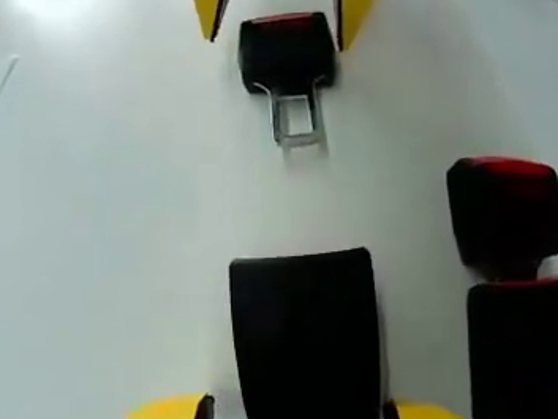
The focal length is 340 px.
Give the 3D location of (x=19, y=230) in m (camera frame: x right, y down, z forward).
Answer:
(-0.159, 0.008, 0.159)

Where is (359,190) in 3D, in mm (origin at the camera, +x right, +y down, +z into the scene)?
(35, -8, 142)

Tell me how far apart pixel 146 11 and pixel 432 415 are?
29.5 cm

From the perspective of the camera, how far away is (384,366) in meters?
0.116

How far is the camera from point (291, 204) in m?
0.143

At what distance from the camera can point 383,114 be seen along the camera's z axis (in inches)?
6.08

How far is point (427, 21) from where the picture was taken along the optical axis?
17.7cm

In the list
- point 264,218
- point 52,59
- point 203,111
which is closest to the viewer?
point 264,218

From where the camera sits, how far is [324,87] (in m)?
0.163

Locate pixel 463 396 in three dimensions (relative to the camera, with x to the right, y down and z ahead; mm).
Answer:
(76, 75, 106)

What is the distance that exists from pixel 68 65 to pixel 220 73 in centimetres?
13.9

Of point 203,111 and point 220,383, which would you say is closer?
point 220,383

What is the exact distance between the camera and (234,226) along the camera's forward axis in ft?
0.469

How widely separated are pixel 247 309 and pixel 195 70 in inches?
5.60

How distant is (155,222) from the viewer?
0.487 feet

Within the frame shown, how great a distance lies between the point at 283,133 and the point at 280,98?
2.0 centimetres

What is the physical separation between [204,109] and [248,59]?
0.035 metres

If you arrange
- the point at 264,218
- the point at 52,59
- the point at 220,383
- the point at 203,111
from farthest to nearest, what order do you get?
the point at 52,59
the point at 203,111
the point at 264,218
the point at 220,383

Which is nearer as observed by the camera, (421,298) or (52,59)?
(421,298)

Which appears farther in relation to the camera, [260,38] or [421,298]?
[260,38]

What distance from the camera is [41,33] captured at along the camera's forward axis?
0.240 meters

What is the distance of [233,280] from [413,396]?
0.277ft

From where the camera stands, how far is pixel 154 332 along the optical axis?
5.13 inches
